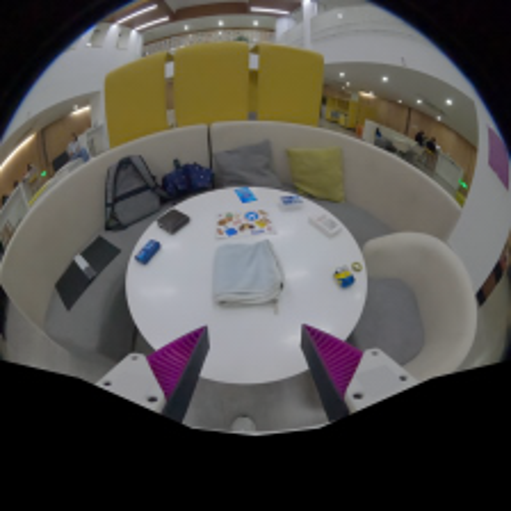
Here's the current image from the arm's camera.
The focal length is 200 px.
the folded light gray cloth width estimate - 7 inches
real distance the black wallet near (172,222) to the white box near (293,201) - 19 inches
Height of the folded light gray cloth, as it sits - 2 inches
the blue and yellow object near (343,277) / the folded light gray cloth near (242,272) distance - 12 inches
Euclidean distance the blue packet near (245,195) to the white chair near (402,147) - 251 inches
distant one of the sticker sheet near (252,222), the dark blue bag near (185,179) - The dark blue bag
